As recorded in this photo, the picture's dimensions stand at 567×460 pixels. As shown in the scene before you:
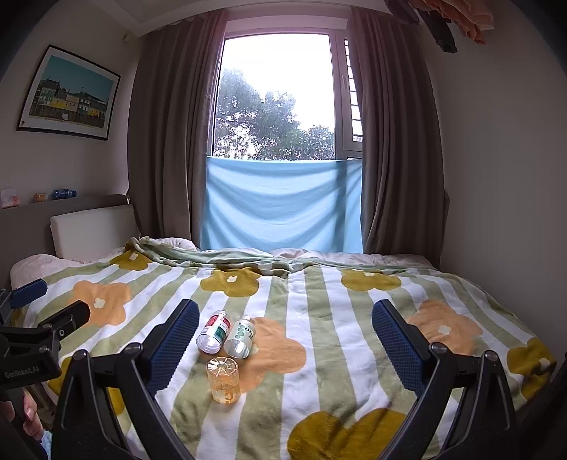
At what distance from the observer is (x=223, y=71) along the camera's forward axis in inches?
48.19

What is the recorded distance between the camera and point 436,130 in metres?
1.01

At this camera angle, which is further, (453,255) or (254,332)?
(453,255)

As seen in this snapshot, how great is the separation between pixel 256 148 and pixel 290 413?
4.706ft

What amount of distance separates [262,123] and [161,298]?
48.91 inches

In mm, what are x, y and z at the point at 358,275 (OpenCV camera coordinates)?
(298, 137, 827)

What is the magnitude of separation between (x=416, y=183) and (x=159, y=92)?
5.934 ft

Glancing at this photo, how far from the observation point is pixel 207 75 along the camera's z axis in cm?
103.3

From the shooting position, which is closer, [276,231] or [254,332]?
[254,332]

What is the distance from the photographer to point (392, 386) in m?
0.34

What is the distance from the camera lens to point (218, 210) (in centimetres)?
141.9

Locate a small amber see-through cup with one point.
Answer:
[223,380]

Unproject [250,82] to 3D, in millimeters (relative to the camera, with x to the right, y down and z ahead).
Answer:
(-241, -1153, 1251)

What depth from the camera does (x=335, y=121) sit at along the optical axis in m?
1.28

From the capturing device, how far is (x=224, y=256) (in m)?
1.01

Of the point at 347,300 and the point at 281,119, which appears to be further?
the point at 281,119

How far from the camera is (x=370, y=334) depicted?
52.8 centimetres

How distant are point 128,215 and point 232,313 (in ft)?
3.50
